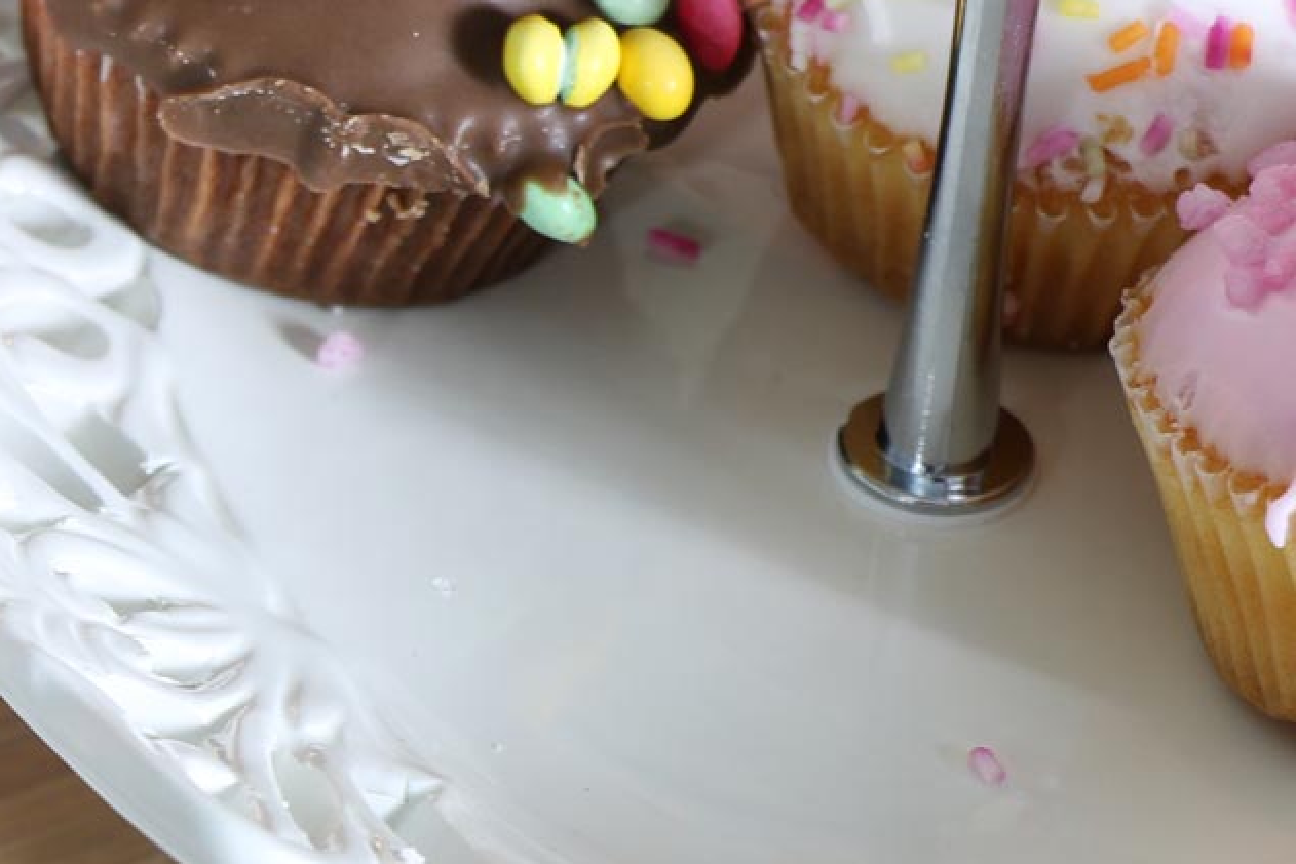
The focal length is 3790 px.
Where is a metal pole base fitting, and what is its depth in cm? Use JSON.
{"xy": [935, 481], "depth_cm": 38.3}
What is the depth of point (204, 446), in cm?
38.7
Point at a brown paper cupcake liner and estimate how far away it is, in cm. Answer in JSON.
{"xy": [261, 198], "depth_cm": 39.4}
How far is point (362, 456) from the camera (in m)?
0.389
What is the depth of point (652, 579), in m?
0.376
